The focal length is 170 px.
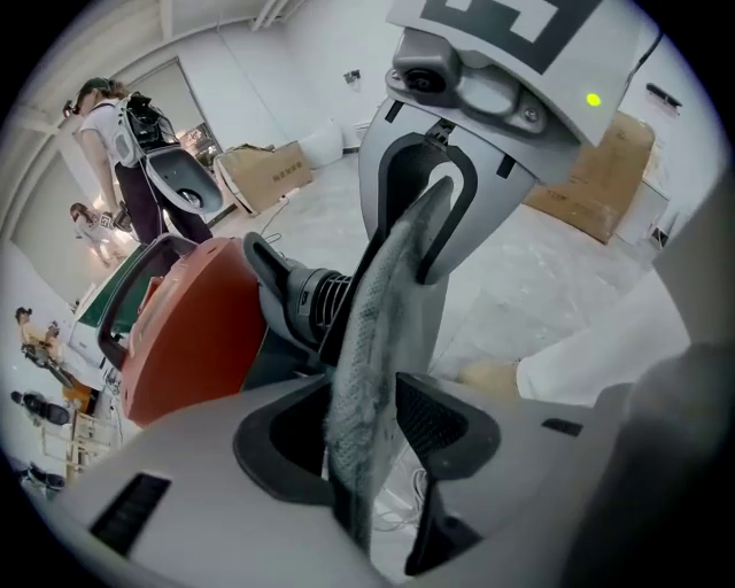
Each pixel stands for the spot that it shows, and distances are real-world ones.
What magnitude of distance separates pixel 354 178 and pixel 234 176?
108.7 cm

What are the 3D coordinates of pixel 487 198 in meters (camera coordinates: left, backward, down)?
(-0.062, -0.072, -0.048)

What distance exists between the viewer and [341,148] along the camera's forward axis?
2.127 metres

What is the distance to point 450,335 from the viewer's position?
0.456 metres

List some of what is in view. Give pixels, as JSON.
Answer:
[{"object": "ribbed hose socket", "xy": [323, 303]}, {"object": "thin grey fuzzy strip", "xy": [379, 345]}]

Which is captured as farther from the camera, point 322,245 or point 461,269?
point 322,245

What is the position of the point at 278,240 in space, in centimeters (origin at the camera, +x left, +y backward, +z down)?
(56.2, -102.9, -32.6)

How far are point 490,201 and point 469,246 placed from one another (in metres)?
0.027

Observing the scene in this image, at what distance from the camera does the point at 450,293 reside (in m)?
0.534

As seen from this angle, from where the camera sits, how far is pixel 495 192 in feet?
0.227

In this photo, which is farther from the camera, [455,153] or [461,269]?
[461,269]

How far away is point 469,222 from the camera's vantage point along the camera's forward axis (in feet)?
0.268

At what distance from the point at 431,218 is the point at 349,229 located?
85.1 cm

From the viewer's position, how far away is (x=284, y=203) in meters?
1.468

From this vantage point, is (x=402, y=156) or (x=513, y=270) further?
(x=513, y=270)

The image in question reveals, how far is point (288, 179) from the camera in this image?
1.516m

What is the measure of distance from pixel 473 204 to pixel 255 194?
190.4cm

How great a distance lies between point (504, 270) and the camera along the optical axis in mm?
527
